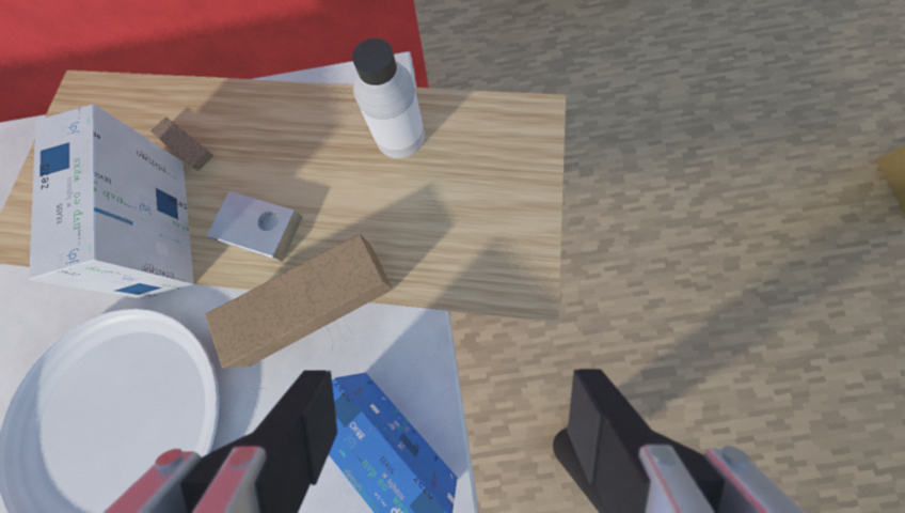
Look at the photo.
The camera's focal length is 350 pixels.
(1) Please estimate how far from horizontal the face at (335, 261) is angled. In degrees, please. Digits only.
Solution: 0
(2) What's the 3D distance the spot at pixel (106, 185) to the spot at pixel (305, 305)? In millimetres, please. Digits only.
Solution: 169
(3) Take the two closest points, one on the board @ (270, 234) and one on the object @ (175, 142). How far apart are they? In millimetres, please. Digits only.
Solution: 57
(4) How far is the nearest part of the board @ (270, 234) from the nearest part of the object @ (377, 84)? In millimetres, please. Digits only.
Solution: 97
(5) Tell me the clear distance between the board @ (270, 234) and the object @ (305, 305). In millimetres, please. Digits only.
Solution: 26
